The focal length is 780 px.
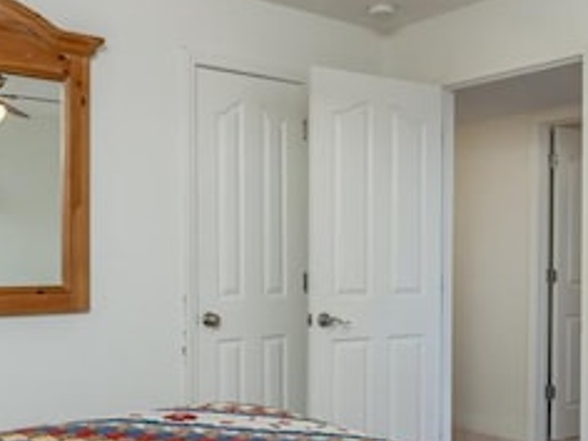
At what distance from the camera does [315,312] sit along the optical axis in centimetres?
335

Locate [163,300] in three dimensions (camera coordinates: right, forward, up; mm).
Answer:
(-548, 3196, -338)

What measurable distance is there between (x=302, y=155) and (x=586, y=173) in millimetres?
1272

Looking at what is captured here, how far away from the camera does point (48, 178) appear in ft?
9.49

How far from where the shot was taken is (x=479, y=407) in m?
5.12

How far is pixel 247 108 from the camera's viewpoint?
3.53 meters

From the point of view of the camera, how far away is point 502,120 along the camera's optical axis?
16.5ft

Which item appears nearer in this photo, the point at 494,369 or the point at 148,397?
the point at 148,397

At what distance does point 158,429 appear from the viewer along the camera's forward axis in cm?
199

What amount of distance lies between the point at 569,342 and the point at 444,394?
159 cm

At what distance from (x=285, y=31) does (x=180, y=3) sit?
573 millimetres

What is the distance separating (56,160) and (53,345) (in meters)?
0.70

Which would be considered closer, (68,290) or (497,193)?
(68,290)

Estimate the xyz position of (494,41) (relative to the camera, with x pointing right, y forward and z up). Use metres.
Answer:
(0.89, 3.57, 0.80)

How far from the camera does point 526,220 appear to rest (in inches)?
193

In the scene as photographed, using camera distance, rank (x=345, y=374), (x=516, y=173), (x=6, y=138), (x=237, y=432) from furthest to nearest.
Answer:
(x=516, y=173) → (x=345, y=374) → (x=6, y=138) → (x=237, y=432)

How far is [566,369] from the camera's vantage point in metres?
4.97

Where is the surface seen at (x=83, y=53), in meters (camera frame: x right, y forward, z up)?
(-0.81, 2.99, 0.63)

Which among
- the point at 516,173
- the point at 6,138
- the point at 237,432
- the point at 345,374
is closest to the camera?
the point at 237,432

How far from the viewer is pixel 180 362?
3213 mm

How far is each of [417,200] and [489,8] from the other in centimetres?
92

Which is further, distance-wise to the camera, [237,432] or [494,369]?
[494,369]

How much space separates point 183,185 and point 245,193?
0.34 meters
